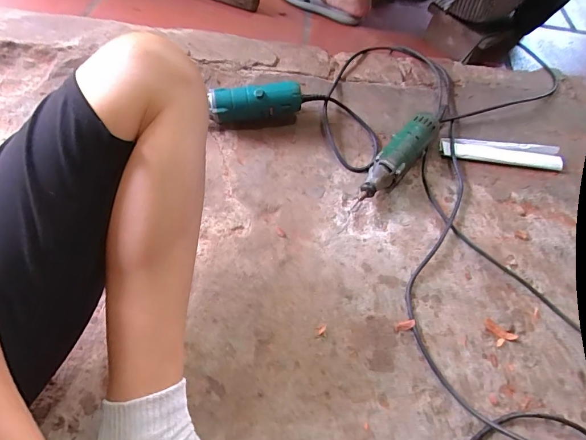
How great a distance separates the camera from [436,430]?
17.59 inches

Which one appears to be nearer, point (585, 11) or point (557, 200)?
point (557, 200)

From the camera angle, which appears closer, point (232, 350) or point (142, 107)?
point (142, 107)

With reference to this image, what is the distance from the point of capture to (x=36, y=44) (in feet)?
2.235

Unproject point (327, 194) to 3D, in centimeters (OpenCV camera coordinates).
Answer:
(5.5, -4.1, 61.3)

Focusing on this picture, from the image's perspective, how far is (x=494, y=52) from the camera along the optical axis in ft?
3.021

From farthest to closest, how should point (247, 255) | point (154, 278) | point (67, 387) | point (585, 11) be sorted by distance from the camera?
point (585, 11), point (247, 255), point (67, 387), point (154, 278)

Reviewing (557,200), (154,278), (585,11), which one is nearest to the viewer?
(154,278)

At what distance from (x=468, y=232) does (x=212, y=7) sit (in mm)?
854

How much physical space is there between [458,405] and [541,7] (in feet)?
2.763

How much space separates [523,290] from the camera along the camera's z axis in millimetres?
544

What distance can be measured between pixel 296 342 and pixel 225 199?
0.787 feet

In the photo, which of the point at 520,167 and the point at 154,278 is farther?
the point at 520,167

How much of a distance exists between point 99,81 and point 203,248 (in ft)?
0.861

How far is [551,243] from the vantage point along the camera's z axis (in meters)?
0.587

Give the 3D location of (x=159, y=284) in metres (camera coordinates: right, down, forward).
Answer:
(-0.122, 0.058, 0.352)

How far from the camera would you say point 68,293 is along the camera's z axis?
33.7cm

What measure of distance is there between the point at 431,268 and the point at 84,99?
1.547ft

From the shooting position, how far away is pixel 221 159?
2.086 feet

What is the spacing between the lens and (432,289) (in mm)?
537

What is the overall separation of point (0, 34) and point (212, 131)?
17.04 inches

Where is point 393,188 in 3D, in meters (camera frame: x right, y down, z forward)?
(0.161, -0.050, 0.617)

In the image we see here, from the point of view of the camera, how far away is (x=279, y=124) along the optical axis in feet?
2.208
